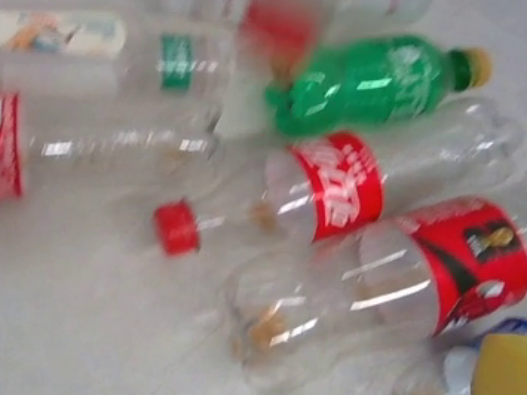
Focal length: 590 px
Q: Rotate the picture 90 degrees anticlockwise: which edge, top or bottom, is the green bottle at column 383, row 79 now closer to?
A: top
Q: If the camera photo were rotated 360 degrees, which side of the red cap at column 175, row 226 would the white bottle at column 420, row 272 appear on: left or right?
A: right
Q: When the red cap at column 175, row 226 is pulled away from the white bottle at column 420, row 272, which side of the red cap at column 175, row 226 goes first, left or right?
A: left
